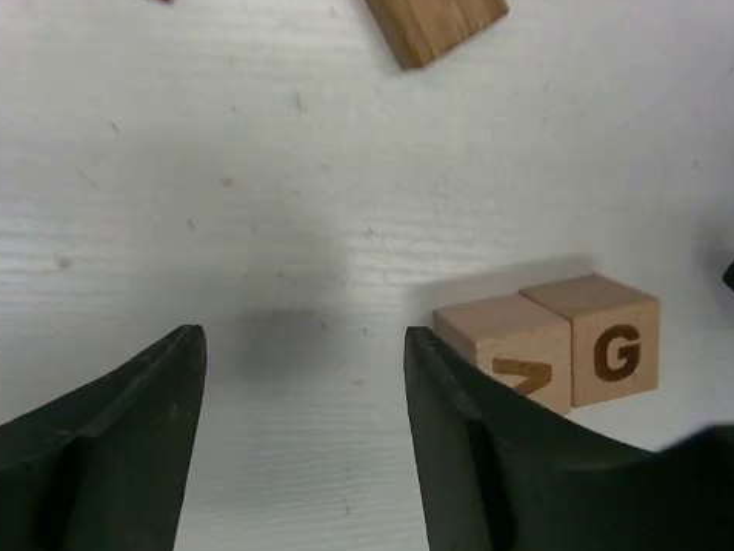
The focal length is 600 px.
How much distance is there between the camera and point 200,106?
16.0 cm

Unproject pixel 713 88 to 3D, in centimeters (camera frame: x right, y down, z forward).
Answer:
(11.3, -6.1, 20.0)

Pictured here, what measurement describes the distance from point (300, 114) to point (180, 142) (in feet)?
0.112

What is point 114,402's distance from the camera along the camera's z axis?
92mm

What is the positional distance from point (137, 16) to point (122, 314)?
0.266 ft

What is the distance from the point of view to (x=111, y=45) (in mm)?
151

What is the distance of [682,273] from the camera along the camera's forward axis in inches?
8.46

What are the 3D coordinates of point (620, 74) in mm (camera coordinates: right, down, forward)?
(79, -63, 190)

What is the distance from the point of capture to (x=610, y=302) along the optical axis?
0.180 meters

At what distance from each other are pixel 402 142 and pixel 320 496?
4.65 inches

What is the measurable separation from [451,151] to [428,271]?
0.037 metres

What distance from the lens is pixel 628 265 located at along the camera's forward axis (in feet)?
0.683

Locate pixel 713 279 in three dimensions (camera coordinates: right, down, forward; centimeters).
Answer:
(12.3, 0.1, 21.9)

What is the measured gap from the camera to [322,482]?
19.9 centimetres

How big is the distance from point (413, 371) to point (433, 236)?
6.1cm

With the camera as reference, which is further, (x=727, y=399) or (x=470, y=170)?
(x=727, y=399)

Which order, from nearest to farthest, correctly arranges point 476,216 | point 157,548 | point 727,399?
point 157,548 < point 476,216 < point 727,399

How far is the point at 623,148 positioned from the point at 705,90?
3.4 cm

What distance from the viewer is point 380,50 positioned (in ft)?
0.555

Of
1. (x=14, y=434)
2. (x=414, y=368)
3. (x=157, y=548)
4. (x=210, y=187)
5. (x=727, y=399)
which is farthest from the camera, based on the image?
(x=727, y=399)

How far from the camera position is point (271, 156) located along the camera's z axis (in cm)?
16.8

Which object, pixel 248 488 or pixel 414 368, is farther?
pixel 248 488

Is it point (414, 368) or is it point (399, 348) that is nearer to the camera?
point (414, 368)
